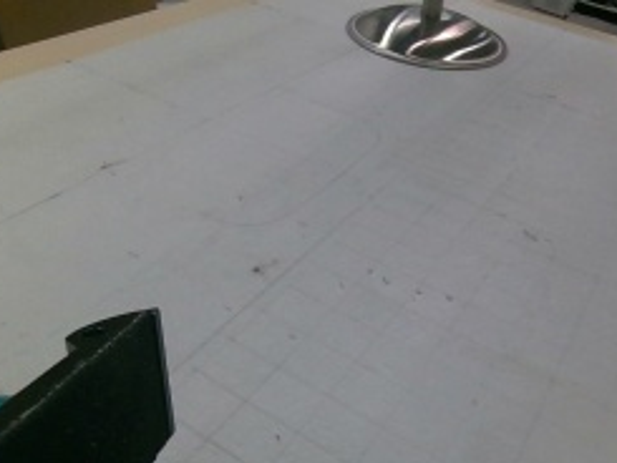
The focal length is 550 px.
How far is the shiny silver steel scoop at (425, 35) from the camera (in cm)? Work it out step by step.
Actual span ~ 14.3 cm
Opposite edges: (351, 35), (499, 35)
Apparent span = 499 - 351 = 148 px
Depth = focal length * actual span / apparent span = 550 * 14.3 / 148 = 53.1 cm
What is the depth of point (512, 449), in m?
0.199
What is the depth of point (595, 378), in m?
0.231
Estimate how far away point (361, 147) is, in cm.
35.7
